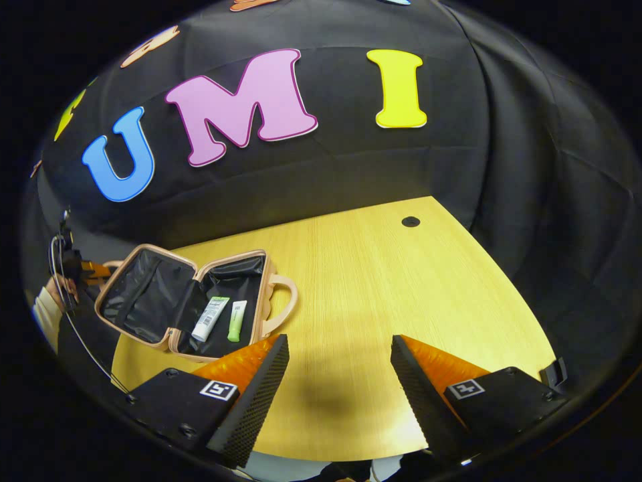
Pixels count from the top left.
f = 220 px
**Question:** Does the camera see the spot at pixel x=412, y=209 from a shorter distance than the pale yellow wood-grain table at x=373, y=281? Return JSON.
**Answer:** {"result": false}

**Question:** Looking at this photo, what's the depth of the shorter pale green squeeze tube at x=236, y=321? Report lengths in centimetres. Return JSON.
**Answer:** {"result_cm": 41.6}

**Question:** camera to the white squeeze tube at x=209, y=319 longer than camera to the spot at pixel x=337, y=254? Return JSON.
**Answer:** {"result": false}

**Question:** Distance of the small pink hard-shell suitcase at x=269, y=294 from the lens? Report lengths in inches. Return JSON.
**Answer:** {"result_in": 17.9}

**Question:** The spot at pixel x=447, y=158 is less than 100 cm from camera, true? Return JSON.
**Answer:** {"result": true}

